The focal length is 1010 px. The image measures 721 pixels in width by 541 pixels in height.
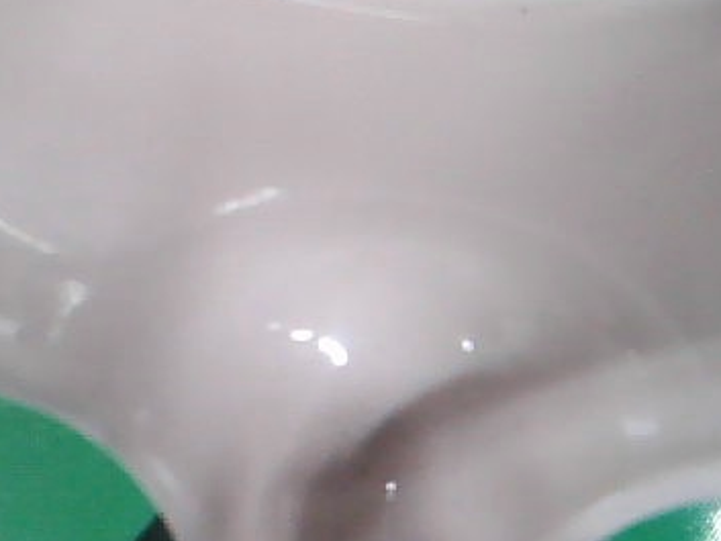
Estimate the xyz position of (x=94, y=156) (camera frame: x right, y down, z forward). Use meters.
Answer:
(-0.034, -0.015, 0.128)

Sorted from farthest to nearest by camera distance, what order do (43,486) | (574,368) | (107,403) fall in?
(43,486) → (107,403) → (574,368)

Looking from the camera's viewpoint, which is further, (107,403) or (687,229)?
(107,403)

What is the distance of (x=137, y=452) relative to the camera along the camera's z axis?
5.67 inches

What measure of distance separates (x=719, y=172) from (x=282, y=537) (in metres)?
0.071

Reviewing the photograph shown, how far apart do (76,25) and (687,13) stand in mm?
77

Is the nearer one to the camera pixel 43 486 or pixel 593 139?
pixel 593 139

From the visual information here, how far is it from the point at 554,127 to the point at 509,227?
0.015m

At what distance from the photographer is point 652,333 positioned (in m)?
0.125

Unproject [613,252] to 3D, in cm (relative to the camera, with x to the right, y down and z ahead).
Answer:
(3.2, -0.2, 12.9)

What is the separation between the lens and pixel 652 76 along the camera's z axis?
130mm

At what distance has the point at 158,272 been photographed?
0.128 meters

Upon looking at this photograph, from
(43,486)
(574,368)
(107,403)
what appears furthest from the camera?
(43,486)

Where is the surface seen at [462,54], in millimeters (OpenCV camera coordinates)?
(13, -28, 131)

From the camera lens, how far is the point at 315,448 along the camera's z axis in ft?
0.358

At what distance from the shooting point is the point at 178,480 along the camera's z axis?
116mm

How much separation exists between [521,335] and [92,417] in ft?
0.266

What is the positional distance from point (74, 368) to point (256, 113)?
50 millimetres

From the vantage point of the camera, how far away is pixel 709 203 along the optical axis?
128mm

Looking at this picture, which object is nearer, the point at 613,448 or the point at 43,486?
the point at 613,448

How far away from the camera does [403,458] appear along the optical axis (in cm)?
10.7

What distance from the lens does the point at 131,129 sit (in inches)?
5.04
